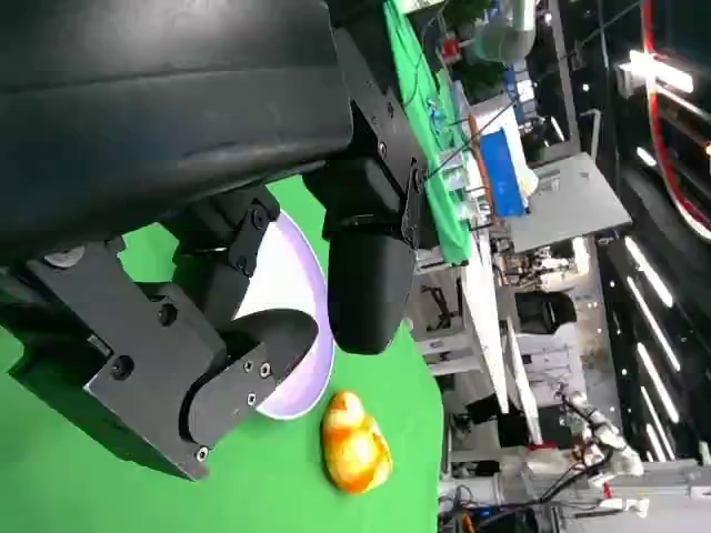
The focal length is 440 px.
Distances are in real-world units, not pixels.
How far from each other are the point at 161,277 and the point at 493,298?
1619 millimetres

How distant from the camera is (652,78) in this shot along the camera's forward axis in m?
4.715

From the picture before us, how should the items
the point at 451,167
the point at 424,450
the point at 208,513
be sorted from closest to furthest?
the point at 208,513 < the point at 424,450 < the point at 451,167

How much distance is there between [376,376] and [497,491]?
7.810ft

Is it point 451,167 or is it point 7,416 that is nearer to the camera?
point 7,416

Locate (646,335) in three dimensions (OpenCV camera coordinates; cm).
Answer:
(313.2, 75.0, 477.2)

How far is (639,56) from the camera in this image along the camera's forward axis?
463.1cm

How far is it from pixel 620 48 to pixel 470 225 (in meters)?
4.770

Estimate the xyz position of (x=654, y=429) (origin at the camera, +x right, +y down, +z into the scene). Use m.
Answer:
(3.105, 1.714, 4.577)

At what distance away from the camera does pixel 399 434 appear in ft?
2.064

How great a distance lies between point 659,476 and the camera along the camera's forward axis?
7.008ft

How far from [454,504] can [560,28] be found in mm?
4528

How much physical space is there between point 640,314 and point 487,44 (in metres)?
4.420

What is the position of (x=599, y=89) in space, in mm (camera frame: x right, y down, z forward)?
(2688, -2031, 4896)

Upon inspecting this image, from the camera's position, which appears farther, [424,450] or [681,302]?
[681,302]

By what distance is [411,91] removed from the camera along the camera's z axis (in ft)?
3.310

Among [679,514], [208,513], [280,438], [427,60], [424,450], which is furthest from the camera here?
[679,514]

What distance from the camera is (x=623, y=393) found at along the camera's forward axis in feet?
15.698

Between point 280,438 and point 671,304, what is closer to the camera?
point 280,438

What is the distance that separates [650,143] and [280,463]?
6019mm

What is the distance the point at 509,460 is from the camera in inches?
102.35

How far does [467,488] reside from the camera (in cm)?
261.6

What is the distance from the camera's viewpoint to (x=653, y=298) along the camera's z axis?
4774 millimetres
